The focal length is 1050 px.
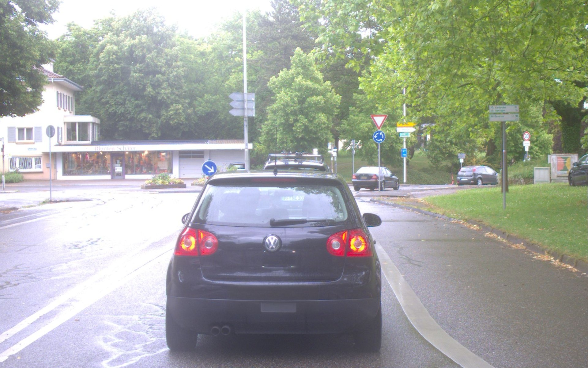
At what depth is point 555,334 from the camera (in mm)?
9730

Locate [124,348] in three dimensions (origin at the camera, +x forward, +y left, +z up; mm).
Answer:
(8821, 1406, -1403)

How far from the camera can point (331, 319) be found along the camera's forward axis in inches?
303

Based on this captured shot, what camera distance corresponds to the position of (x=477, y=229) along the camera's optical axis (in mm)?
25851

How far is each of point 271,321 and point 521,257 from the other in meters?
11.3

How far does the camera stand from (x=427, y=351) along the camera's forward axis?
8.70 m

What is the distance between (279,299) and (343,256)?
0.57m

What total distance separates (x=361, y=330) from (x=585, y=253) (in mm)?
9810

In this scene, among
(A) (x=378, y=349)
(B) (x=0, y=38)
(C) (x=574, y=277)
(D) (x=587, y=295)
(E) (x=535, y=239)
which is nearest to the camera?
(A) (x=378, y=349)

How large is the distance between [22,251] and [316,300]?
12.7 metres

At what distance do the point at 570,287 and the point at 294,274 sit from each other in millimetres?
7094

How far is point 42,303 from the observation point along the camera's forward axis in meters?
11.5

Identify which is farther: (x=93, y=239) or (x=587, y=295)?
(x=93, y=239)

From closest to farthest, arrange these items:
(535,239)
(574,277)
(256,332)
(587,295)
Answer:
(256,332), (587,295), (574,277), (535,239)

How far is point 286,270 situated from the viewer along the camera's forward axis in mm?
7723

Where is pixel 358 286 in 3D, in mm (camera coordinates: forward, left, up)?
(7799, -491, -784)

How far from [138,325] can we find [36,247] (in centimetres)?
1051

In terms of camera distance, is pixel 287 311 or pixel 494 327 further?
pixel 494 327

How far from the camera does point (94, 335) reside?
9440 mm

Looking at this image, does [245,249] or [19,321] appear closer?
[245,249]

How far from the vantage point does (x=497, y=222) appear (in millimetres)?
25608

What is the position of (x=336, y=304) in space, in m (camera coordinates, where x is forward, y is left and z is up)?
(7.63, -0.33, -0.90)

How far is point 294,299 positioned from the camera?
773 centimetres
